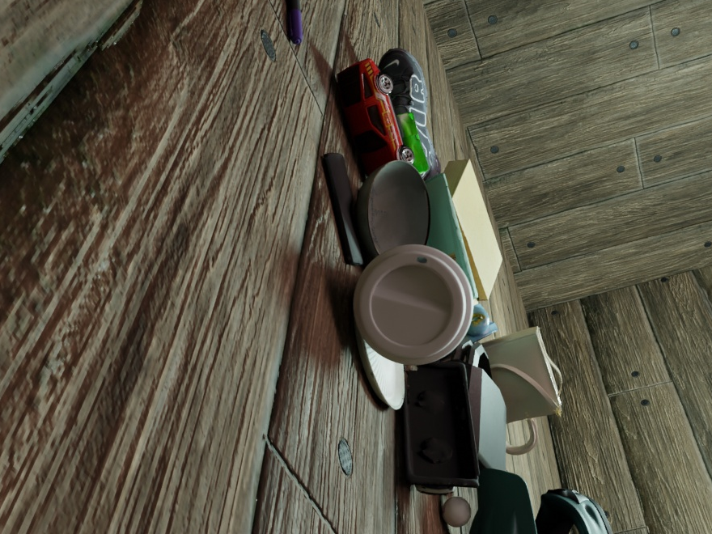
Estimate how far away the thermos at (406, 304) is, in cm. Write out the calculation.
Edge pixels: (413, 244), (413, 365)
Real size parallel to the image plane ≈ 14.6 cm
Size in pixels = 365 - 244 = 121 px
Focal length ≈ 740 px
Distance = focal length * real size / size in pixels = 740 * 14.6 / 121 = 89.3 cm
